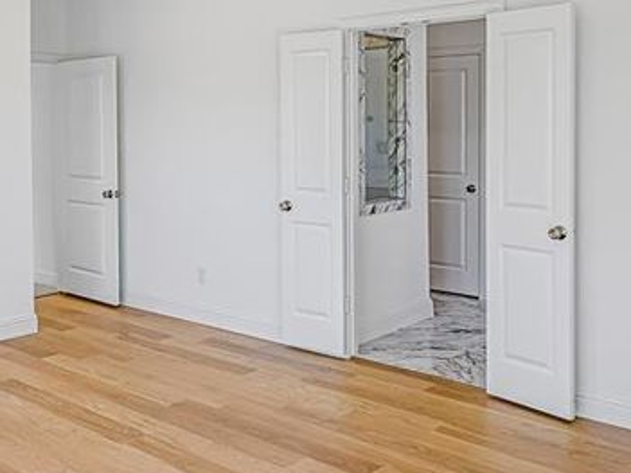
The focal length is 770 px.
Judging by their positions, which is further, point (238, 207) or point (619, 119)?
point (238, 207)

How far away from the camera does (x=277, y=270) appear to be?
17.5ft

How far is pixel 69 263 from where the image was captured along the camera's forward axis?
665cm

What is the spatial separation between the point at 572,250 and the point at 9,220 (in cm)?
359

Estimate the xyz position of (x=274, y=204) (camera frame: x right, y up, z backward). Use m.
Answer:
(-0.30, 0.23, -5.31)

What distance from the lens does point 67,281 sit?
22.0ft

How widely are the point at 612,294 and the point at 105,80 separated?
13.2 feet

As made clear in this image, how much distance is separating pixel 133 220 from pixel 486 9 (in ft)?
10.8

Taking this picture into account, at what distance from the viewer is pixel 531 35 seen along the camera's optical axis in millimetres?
3996

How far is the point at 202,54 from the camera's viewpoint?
5536mm

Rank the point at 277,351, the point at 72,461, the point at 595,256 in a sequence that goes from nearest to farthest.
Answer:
the point at 72,461, the point at 595,256, the point at 277,351

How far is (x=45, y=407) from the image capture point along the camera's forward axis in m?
4.03

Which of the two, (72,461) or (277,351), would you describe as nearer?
(72,461)

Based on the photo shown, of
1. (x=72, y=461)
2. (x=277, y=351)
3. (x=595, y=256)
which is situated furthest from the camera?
(x=277, y=351)

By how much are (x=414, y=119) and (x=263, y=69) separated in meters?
1.34

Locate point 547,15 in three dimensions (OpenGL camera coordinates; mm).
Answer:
(1137, 1113, -3903)

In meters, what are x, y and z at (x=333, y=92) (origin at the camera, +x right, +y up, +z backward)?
(0.10, 0.93, -4.88)

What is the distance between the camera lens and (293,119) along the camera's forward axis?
506 centimetres

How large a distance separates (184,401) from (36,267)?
11.1ft

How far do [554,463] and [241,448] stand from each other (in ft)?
4.43

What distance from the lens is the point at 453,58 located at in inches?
272

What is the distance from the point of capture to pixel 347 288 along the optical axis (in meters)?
5.06

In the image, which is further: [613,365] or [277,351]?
[277,351]
